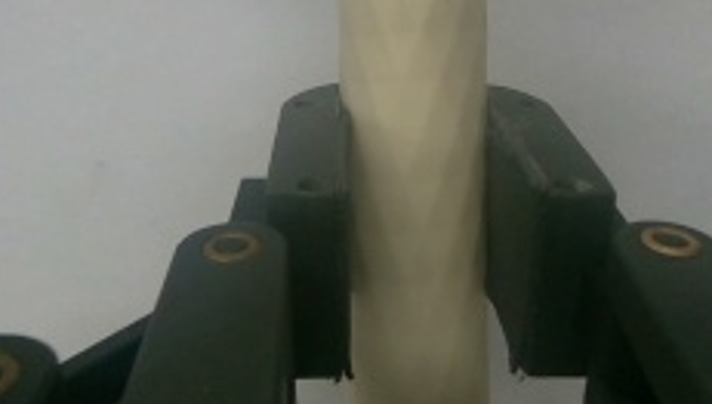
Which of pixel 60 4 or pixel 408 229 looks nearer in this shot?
pixel 408 229

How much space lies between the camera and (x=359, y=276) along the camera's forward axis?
3.63 inches

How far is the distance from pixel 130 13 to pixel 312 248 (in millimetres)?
119

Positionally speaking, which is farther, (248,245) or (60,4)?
(60,4)

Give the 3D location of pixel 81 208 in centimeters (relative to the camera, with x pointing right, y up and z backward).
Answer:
(-6.4, -0.1, -15.7)

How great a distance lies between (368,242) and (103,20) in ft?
0.380

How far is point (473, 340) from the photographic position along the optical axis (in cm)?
9.3

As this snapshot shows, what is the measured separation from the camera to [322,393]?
12.3 cm

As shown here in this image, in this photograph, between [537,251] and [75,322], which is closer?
[537,251]

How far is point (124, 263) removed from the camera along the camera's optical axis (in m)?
0.151

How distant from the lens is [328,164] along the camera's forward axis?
81mm

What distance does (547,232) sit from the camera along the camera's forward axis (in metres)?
0.076

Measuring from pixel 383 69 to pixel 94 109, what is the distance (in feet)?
0.340

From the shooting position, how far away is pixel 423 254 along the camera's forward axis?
8.9cm

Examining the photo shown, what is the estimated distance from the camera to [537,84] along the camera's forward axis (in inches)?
5.55

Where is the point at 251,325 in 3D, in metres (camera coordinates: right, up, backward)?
(-0.009, -0.011, -0.061)

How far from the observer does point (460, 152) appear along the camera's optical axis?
0.088 meters

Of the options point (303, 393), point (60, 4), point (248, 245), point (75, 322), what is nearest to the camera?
point (248, 245)

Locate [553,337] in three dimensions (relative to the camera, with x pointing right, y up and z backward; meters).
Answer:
(0.023, -0.016, -0.081)

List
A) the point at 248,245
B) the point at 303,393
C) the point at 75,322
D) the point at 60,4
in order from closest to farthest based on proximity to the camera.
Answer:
the point at 248,245, the point at 303,393, the point at 75,322, the point at 60,4

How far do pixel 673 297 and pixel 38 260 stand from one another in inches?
5.42

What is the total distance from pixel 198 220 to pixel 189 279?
84mm

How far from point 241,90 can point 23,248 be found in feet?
0.205
